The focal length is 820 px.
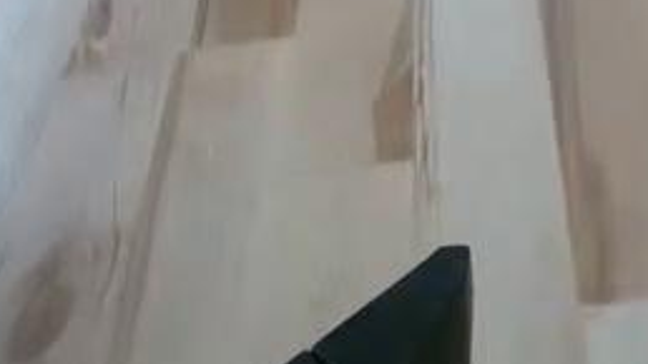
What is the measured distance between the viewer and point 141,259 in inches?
10.36

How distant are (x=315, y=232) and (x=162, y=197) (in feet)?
0.183

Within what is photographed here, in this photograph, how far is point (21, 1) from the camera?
0.364 meters

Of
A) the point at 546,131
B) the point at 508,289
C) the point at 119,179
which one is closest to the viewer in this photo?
the point at 508,289

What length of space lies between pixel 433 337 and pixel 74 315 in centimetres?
19.8

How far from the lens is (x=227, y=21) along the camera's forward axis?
0.316 metres

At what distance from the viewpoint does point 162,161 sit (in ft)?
0.932

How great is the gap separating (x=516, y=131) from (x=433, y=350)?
0.175m

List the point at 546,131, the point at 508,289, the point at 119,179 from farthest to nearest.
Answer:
the point at 119,179 > the point at 546,131 > the point at 508,289

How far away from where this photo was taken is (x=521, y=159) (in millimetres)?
238

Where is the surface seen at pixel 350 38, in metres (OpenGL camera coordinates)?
(0.010, 0.050, -0.291)

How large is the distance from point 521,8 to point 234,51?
10.4 centimetres

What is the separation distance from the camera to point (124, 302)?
0.839 ft

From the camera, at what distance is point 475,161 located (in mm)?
243

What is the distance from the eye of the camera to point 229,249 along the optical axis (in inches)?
10.00

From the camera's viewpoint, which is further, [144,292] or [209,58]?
[209,58]

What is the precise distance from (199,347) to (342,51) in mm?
111

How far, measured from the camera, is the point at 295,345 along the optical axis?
8.97 inches

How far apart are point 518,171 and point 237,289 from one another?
88 mm

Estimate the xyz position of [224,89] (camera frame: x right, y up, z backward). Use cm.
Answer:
(-3.2, 3.2, -29.5)

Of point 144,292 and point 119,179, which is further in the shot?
point 119,179

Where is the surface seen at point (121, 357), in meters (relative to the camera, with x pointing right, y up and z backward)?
(-0.054, -0.048, -0.245)
